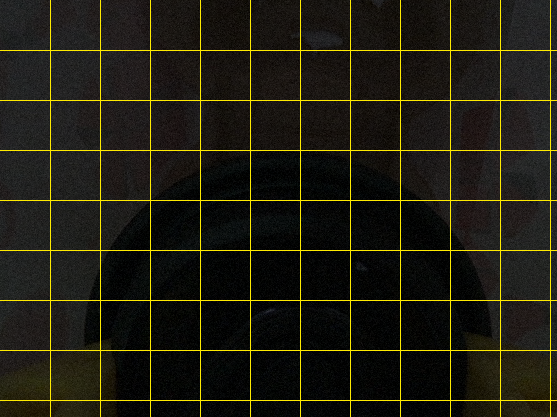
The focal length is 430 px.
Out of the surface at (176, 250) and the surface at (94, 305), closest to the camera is the surface at (176, 250).
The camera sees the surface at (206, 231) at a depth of 7.4 cm.
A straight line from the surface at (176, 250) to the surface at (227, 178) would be 1.9 cm long.
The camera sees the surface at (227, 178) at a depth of 8.6 cm.
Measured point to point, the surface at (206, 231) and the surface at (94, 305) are 4.0 cm apart.
